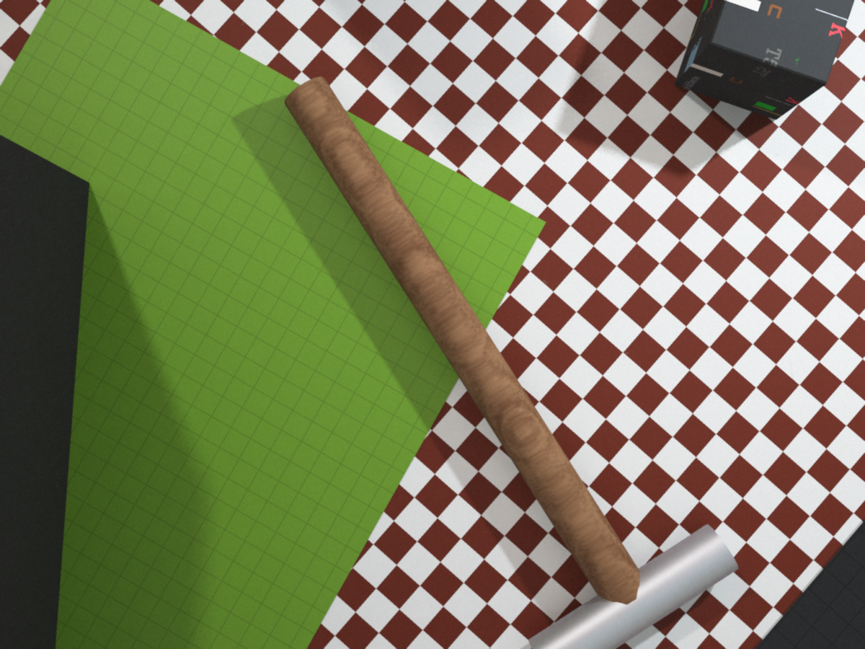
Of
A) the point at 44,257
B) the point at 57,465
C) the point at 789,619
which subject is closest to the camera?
the point at 44,257

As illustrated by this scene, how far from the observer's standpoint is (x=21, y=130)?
0.53 meters

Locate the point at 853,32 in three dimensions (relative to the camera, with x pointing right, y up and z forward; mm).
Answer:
(227, 158, 532)

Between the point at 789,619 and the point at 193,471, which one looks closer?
the point at 193,471

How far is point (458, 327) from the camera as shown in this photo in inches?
19.64

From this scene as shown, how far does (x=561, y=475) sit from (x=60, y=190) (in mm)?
287

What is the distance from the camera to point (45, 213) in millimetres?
470

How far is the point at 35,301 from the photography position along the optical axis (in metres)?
0.47

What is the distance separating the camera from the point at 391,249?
0.50 m

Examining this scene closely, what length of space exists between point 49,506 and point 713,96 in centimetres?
40.6

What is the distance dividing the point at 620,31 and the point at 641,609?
0.30m

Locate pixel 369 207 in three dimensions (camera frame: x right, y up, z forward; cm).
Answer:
(-3.2, 6.0, 50.2)

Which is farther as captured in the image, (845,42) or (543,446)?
(845,42)

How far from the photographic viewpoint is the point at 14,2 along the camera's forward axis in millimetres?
532

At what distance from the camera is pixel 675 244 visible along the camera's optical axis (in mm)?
527

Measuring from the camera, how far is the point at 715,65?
48.5 centimetres

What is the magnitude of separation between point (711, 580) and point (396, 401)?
184mm

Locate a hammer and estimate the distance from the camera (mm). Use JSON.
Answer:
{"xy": [509, 404], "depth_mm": 497}
